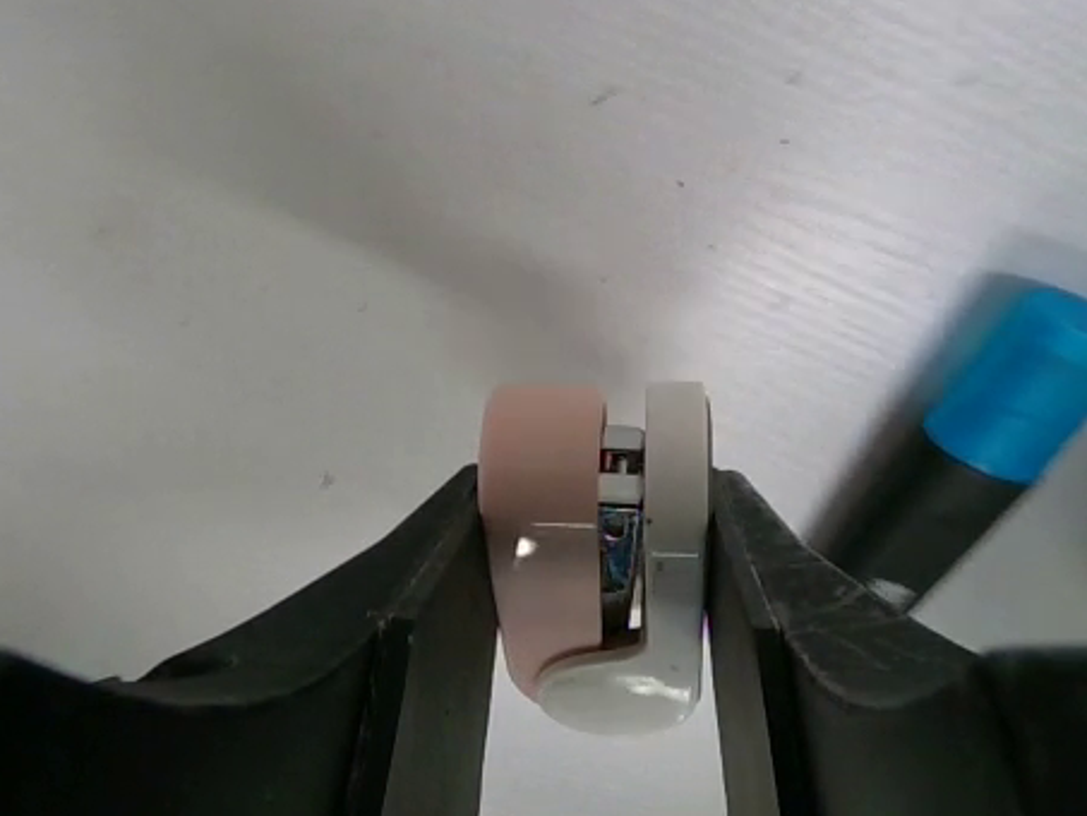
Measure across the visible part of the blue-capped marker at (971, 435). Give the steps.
True span: about 2.3 cm
Edges: (933, 403), (1030, 485)
Span in pixels = sqrt((1030 - 933)^2 + (485 - 403)^2) = 127 px
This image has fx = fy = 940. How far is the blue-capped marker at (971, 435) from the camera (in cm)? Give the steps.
Depth = focal length * true span / span in pixels = 940 * 2.3 / 127 = 17.0 cm
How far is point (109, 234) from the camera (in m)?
0.160
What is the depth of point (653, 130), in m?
0.149
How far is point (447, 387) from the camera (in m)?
0.180
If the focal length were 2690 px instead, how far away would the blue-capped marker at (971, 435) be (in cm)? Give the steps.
Depth = focal length * true span / span in pixels = 2690 * 2.3 / 127 = 48.7 cm
